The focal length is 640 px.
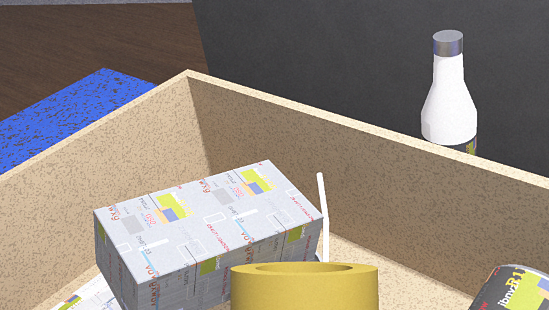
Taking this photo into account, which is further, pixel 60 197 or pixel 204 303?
pixel 60 197

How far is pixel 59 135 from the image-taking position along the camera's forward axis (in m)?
1.106

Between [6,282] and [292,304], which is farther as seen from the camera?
[6,282]

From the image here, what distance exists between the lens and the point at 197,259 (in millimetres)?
496

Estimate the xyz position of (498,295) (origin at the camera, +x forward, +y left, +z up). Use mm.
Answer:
(399, -140, -88)

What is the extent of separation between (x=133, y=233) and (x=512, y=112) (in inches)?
29.16

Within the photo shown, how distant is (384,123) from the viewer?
4.091 ft

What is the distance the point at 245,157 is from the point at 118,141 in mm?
162

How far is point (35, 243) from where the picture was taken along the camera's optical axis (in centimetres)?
72.8

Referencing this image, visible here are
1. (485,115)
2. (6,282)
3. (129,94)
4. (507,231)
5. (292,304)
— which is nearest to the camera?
(292,304)

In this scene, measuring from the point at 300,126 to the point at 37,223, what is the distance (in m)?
0.317

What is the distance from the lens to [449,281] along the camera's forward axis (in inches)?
26.57

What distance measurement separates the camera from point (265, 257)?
1.778 ft

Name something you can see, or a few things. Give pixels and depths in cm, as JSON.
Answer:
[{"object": "box", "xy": [202, 237], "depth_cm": 51.6}]

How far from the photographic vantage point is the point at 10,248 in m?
0.707

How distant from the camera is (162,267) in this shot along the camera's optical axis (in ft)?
1.591

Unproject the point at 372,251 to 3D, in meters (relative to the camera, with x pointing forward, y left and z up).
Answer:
(0.740, -0.114, -0.112)

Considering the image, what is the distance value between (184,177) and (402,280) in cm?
33.3
